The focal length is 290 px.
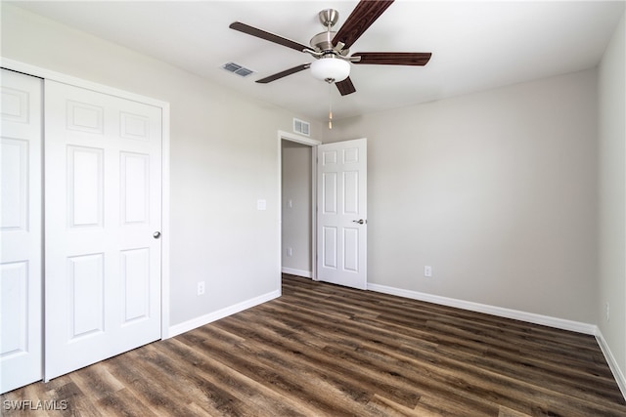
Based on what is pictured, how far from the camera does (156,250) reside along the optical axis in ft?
8.46

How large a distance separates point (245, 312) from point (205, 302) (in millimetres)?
486

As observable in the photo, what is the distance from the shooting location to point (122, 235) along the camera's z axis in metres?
2.37

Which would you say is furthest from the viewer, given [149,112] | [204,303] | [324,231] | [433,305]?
[324,231]

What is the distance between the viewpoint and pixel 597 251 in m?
2.66

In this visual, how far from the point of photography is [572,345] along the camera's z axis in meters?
2.51

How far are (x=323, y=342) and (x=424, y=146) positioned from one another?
8.37 ft

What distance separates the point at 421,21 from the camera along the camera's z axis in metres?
2.00

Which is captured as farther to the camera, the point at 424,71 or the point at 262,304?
the point at 262,304

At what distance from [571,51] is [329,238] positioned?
3199 millimetres

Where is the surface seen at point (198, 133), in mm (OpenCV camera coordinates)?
(-1122, -735, 2873)

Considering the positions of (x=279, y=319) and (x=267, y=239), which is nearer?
(x=279, y=319)

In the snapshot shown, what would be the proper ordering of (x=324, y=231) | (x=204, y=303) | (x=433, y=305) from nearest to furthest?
(x=204, y=303) < (x=433, y=305) < (x=324, y=231)

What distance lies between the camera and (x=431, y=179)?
357cm

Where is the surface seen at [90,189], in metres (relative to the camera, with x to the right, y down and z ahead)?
(-1.66, -0.14, 2.20)

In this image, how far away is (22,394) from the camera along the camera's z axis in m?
1.86

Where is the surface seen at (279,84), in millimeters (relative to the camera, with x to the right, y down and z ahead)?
(-352, -1295, 3068)

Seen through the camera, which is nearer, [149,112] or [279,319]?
[149,112]

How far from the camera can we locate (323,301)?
3.62m

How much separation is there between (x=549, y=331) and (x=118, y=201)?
13.1 ft

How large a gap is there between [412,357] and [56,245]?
107 inches

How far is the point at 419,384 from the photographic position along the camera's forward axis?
6.42 feet

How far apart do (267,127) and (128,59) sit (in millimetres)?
1568
